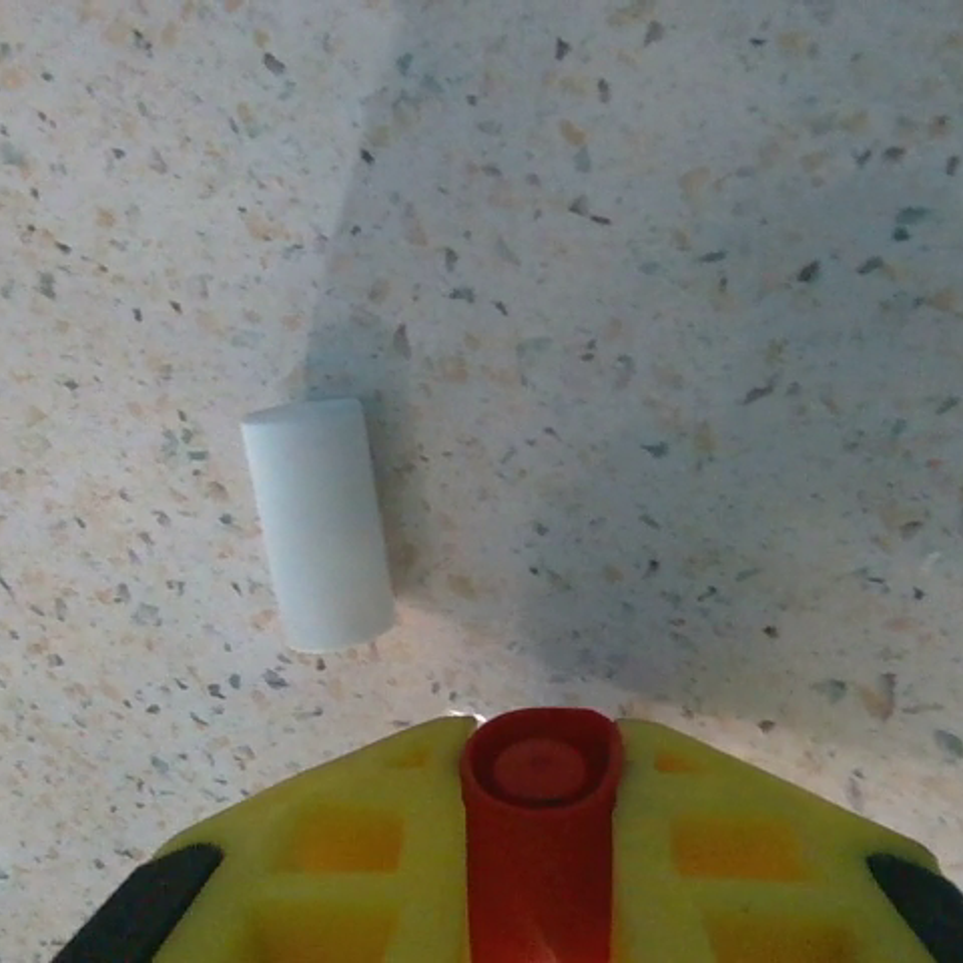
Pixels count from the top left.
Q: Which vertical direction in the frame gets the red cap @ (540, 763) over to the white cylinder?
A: up
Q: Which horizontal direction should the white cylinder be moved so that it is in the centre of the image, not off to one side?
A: right
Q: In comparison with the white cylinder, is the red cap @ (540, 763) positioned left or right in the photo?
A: right
